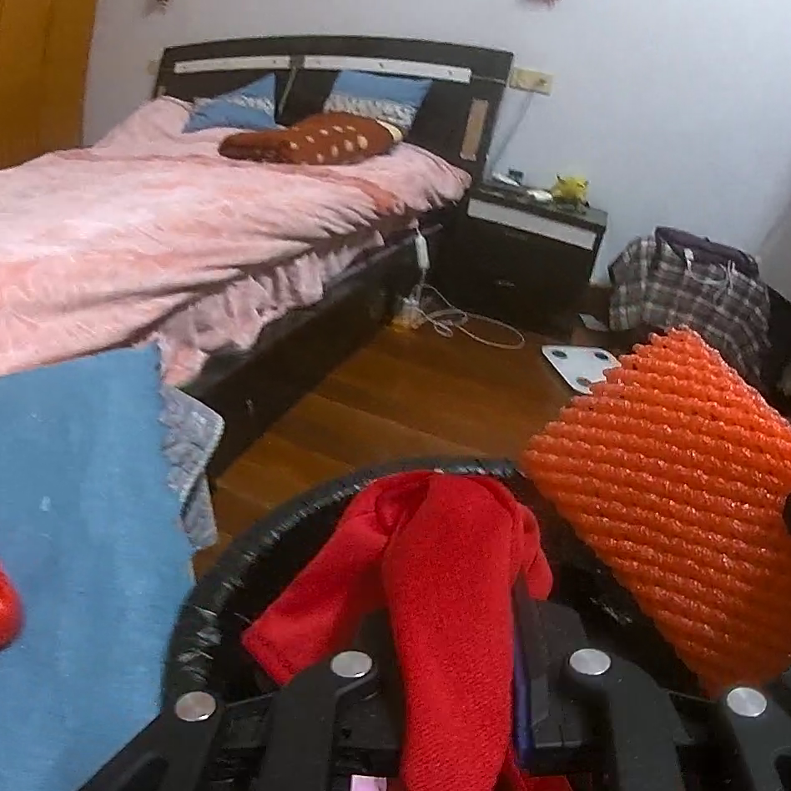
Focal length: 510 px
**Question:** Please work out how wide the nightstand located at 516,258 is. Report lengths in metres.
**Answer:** 0.535 metres

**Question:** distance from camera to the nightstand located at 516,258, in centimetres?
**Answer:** 171.7 centimetres

